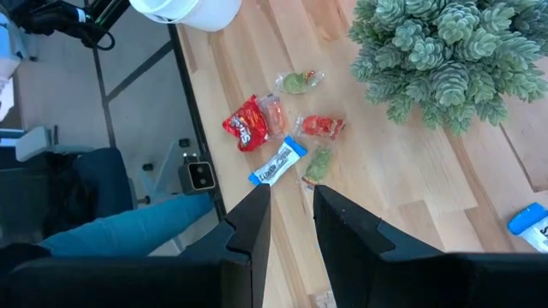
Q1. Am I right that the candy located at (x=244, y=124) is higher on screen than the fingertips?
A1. yes

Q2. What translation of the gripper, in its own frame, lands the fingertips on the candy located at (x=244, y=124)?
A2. left 52 millimetres; down 49 millimetres; forward 301 millimetres

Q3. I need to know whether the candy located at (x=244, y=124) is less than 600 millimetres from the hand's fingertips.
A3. yes

